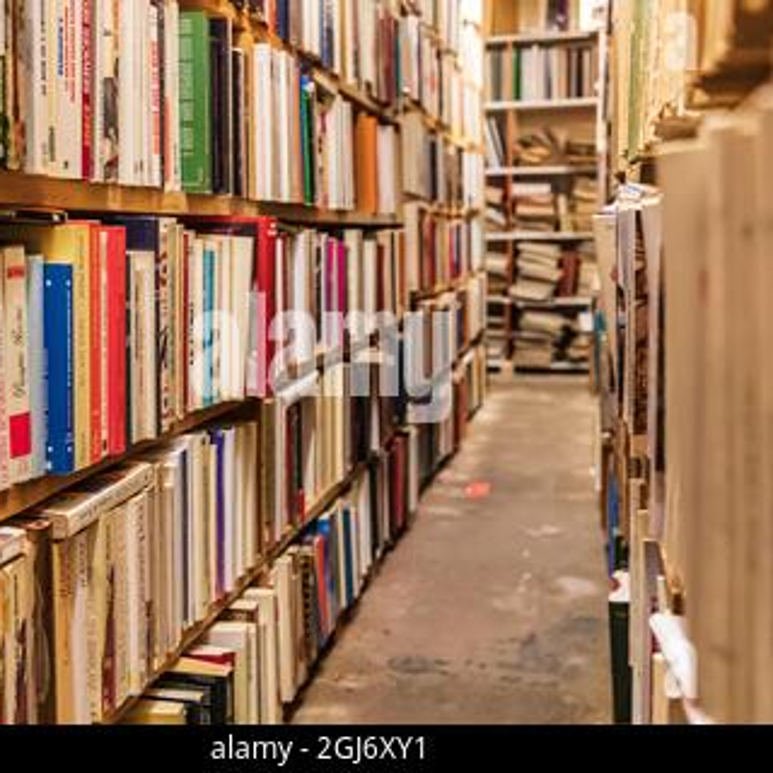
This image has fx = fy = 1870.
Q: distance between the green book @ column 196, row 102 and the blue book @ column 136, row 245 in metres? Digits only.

0.24

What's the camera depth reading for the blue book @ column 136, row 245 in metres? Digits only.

1.93

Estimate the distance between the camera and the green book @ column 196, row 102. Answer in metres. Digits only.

2.10

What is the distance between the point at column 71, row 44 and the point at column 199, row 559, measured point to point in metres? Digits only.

0.65

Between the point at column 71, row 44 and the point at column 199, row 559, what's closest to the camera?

point at column 71, row 44

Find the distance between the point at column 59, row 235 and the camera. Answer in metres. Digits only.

1.75

